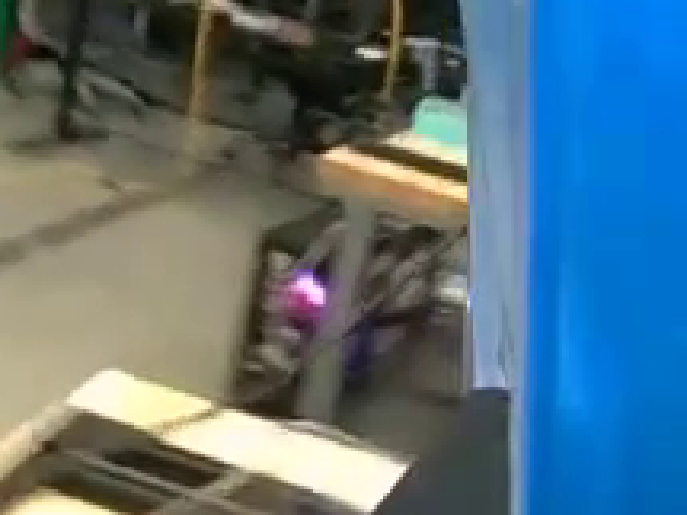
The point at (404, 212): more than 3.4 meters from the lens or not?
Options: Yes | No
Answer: No
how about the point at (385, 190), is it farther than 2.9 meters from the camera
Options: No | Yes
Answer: No
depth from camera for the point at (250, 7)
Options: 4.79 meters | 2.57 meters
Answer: 4.79 meters
